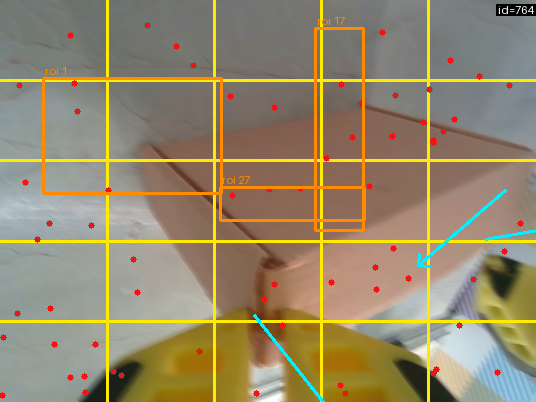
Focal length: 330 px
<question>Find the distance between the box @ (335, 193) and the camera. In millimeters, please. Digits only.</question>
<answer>110</answer>
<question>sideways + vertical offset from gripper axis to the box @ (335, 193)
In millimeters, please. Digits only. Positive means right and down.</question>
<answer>(23, -27)</answer>
